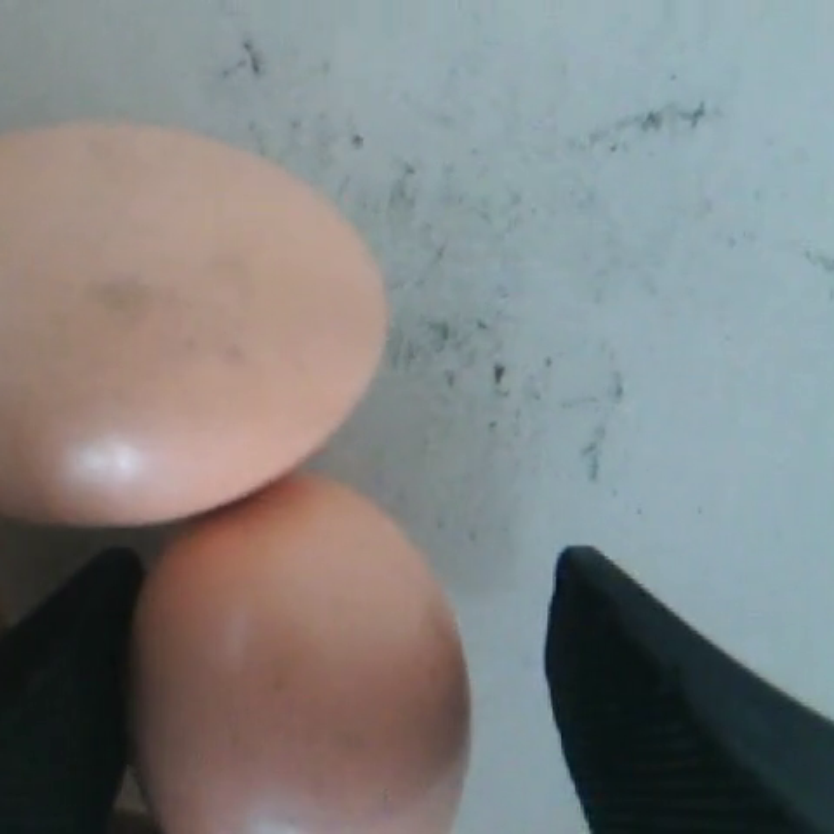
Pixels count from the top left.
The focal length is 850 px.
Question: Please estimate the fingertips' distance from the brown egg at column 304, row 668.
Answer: 3.4 centimeters

